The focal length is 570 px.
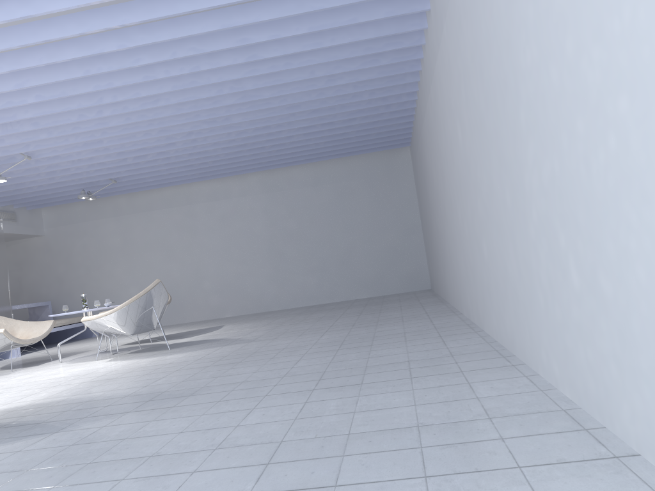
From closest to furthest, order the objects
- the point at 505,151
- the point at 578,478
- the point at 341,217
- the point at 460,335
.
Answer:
1. the point at 578,478
2. the point at 505,151
3. the point at 460,335
4. the point at 341,217

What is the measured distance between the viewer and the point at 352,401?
8.31ft

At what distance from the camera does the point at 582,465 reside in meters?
1.47

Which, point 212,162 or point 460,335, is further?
point 212,162

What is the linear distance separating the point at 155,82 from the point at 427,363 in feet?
12.3

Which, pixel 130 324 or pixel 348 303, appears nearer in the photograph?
pixel 130 324

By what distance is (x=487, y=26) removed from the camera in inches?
99.1

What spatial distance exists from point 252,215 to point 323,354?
21.4 ft

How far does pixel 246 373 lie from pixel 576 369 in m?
2.27

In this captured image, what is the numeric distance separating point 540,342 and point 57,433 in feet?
7.55

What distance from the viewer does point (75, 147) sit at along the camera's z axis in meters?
6.88

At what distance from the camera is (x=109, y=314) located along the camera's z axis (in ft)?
18.9

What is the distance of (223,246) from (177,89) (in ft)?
17.4

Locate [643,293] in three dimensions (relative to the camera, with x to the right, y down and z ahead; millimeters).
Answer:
(736, 113, 1322)

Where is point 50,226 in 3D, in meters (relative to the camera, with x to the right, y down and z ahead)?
(-5.24, -0.37, 10.75)

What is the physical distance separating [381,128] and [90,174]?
14.2ft

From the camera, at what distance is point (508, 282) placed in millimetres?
2897

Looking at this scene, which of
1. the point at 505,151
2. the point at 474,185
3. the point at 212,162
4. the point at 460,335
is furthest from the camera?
the point at 212,162

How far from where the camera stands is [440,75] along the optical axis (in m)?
4.36

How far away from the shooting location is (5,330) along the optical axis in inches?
237

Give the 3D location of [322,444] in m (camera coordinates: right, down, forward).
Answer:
(-0.02, 0.69, 1.97)

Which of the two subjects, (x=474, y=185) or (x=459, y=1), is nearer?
(x=459, y=1)

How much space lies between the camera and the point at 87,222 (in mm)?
10661
